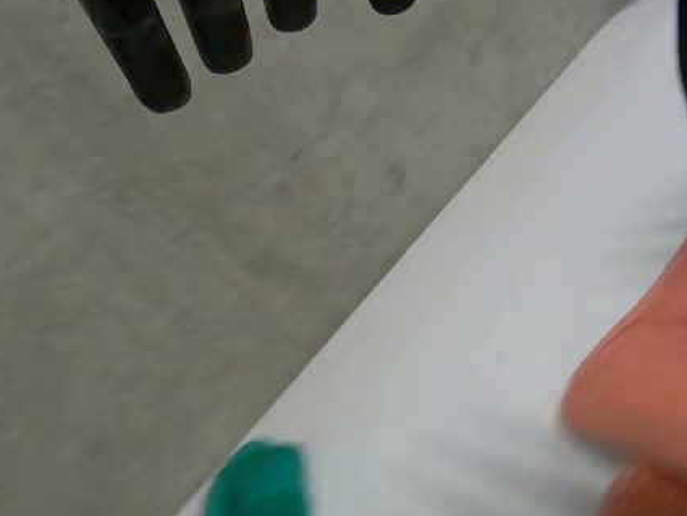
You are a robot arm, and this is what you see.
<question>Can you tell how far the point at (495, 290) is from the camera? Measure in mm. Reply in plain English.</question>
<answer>The distance between the lens and the point at (495, 290) is 482 millimeters.</answer>
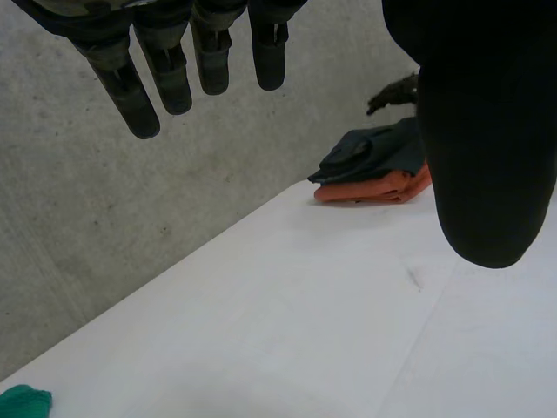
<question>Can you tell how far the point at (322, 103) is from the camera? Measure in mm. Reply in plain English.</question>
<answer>The distance between the lens and the point at (322, 103) is 1113 millimeters.</answer>
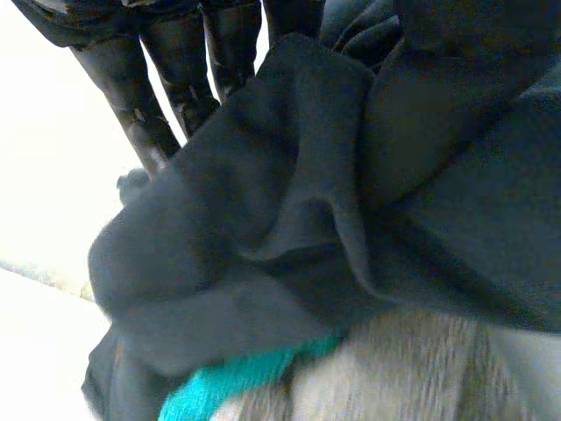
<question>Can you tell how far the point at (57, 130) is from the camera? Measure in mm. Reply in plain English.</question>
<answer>The distance between the lens and the point at (57, 130) is 441 millimeters.</answer>
